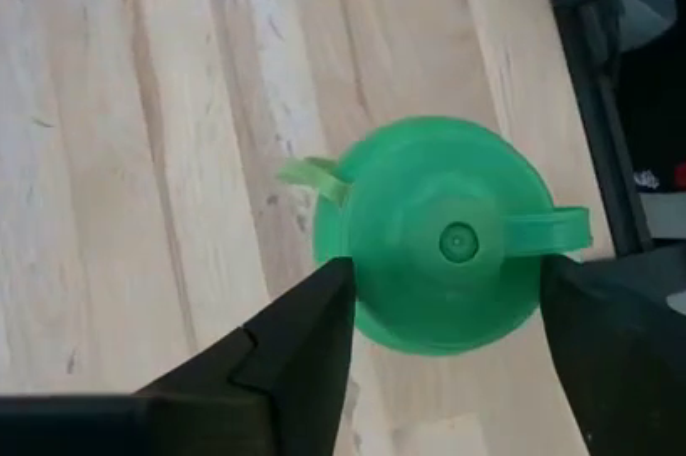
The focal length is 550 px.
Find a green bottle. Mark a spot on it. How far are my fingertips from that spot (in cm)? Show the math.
Where the fingertips would meet: pixel (447, 275), depth: about 11.0 cm
Green bottle: pixel (433, 237), depth: about 10.2 cm
Ahead = object depth - fingertip depth = 10.2 - 11.0 = -0.8 cm
Right of the fingertips: about -0.3 cm
Down from the fingertips: about -0.8 cm
Distance = sqrt(ahead^2 + right^2 + down^2) = sqrt((-0.8)^2 + (-0.3)^2 + (-0.8)^2) = 1.2 cm
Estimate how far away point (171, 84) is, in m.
0.293
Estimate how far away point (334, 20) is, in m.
0.297
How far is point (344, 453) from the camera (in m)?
0.275
